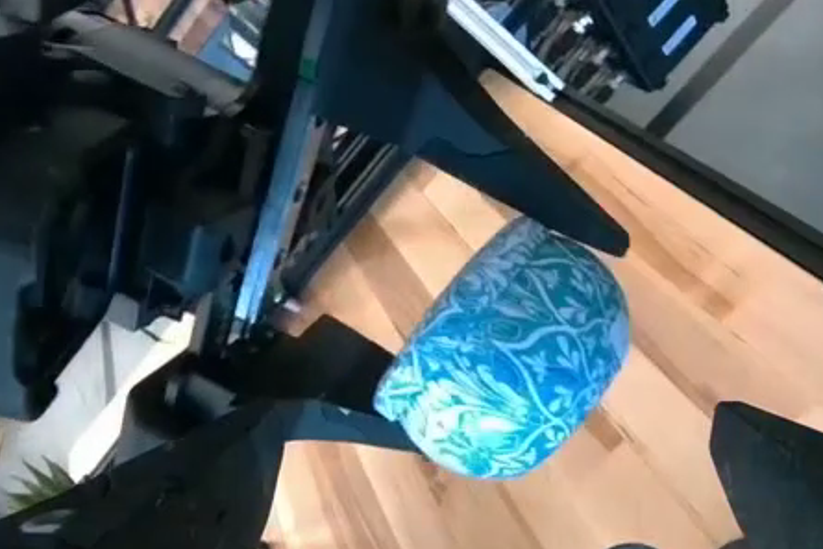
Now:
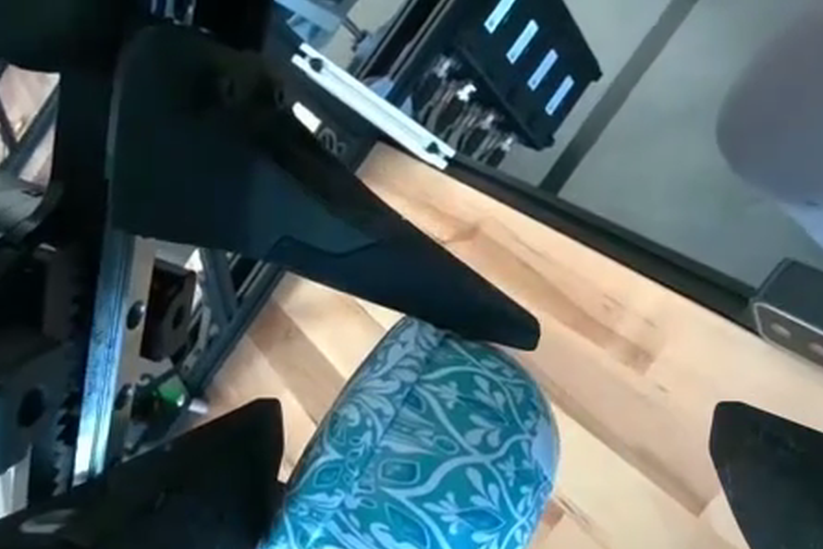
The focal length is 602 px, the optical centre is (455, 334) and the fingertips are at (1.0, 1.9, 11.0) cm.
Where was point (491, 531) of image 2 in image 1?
[568, 386]
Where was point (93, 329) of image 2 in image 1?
[266, 200]
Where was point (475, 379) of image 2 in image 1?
[572, 270]
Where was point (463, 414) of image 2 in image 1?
[560, 295]
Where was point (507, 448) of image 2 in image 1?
[591, 326]
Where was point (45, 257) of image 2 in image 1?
[247, 135]
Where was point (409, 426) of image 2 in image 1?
[517, 296]
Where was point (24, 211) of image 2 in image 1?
[231, 96]
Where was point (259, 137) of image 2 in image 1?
[426, 52]
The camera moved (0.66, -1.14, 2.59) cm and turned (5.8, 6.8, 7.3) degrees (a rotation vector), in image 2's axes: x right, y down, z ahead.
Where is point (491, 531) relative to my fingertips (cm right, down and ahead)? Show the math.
Same point in image 1: (568, 386)
Lens distortion: small
Corrected for the turn = (568, 386) rotated by (-5.8, -6.8, -7.3) degrees = (506, 436)
Parallax in y = 436 − 531 = -95 px
Pixels from centre = 436 − 334 = 102 px
Depth = (focal length × move down − pixels from centre × move ahead) / parallax = (602 × (-1.14) − 102 × 2.59) / (-95) = (-686.28 − 264.18) / (-95) = -950.46 / (-95) = 10.0 cm
Right of the camera = (x − centre x) × depth / focal length = (491 − 455) × 10.0 / 602 = 0.6 cm
Down from the camera = (y − centre y) × depth / focal length = (531 − 334) × 10.0 / 602 = 3.3 cm
From the fingertips = (right, down, depth) − fingertips = (0.6, 3.3, 10.0) − (1.0, 1.9, 11.0) = (-0.4, 1.4, -1.0) cm
Is that point where the fingertips would close? yes
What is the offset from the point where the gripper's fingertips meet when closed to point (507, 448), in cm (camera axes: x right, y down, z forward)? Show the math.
Same point in image 1: (591, 326)
Lens distortion: small
Corrected for the turn = (591, 326) rotated by (-5.8, -6.8, -7.3) degrees = (520, 374)
Parallax in y = 374 − 448 = -74 px
Pixels from centre = 374 − 334 = 40 px
Depth = (focal length × move down − pixels from centre × move ahead) / parallax = (602 × (-1.14) − 40 × 2.59) / (-74) = (-686.28 − 103.6) / (-74) = -789.88 / (-74) = 10.7 cm
Right of the camera = (x − centre x) × depth / focal length = (507 − 455) × 10.7 / 602 = 0.9 cm
Down from the camera = (y − centre y) × depth / focal length = (448 − 334) × 10.7 / 602 = 2.0 cm
From the fingertips = (right, down, depth) − fingertips = (0.9, 2.0, 10.7) − (1.0, 1.9, 11.0) = (-0.1, 0.1, -0.3) cm
Is that point where the fingertips would close? yes
